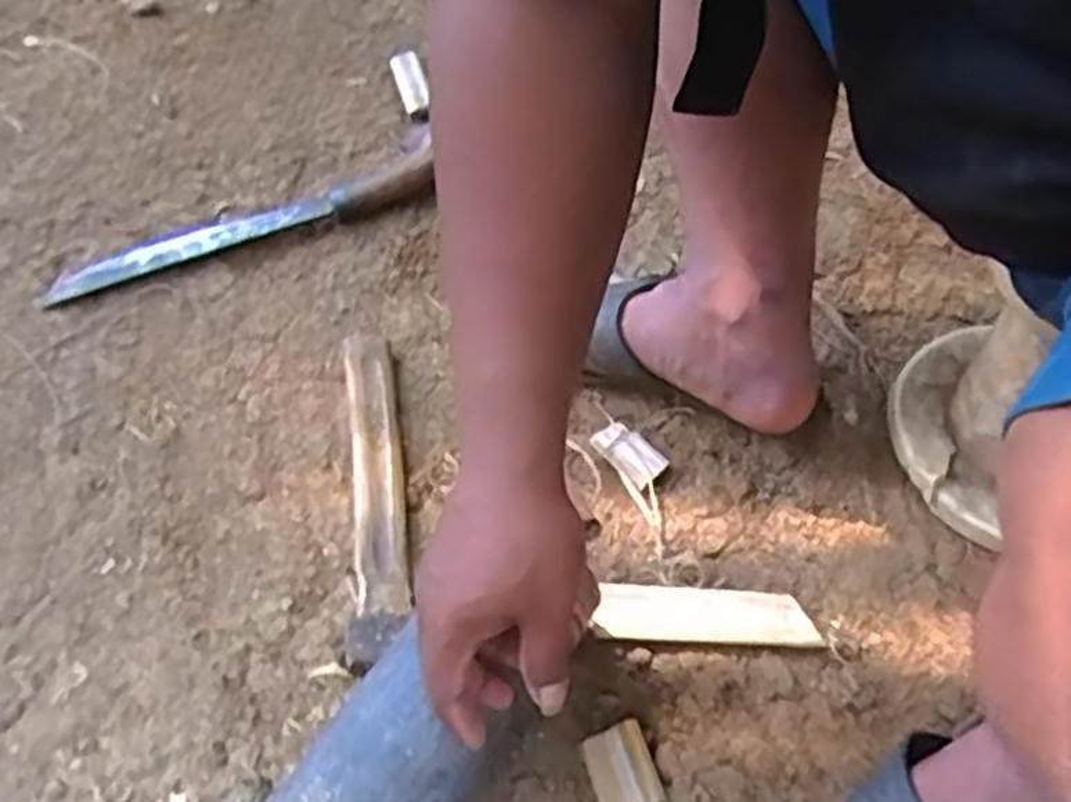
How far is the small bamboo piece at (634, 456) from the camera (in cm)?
69.5
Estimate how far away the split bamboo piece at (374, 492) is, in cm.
68.4
